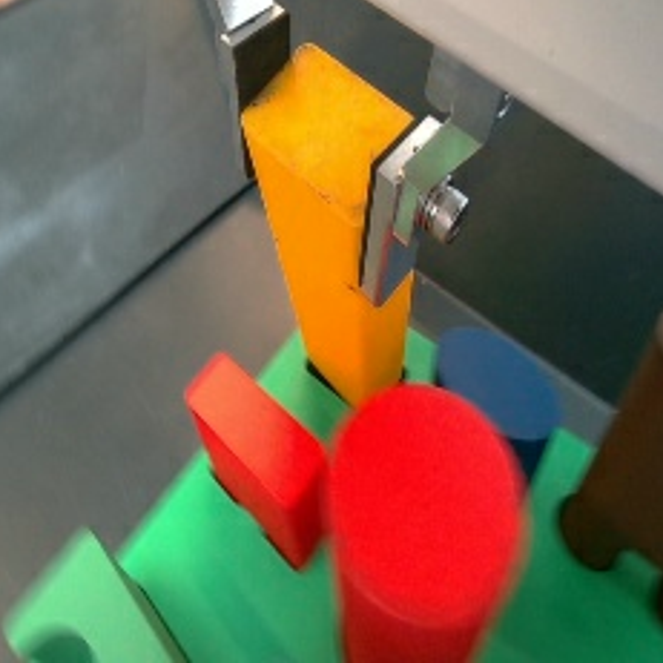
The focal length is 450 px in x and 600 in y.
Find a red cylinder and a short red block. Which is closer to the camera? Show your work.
Red cylinder: at (426, 497), depth ≈ 11.1 cm
Short red block: at (265, 457), depth ≈ 17.9 cm
Comparison: 11.1 < 17.9
Answer: red cylinder
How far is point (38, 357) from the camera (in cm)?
35.6
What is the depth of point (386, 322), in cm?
17.4
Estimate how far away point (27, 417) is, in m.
0.333
